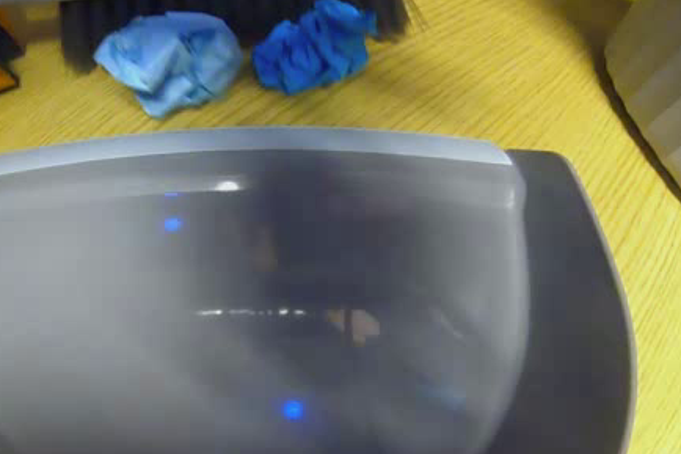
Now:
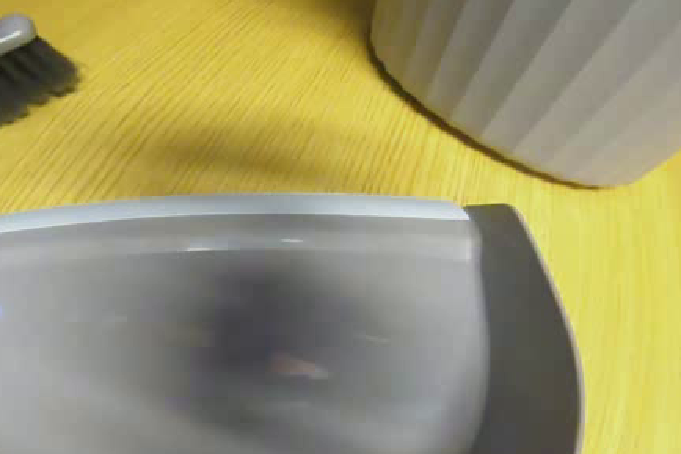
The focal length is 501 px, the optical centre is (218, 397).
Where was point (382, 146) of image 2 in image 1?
hidden
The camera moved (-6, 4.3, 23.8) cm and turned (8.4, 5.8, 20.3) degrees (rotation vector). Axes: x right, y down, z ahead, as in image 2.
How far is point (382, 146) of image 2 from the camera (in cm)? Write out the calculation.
In image 1: hidden, so can't triangulate
Estimated depth ≈ 20.0 cm
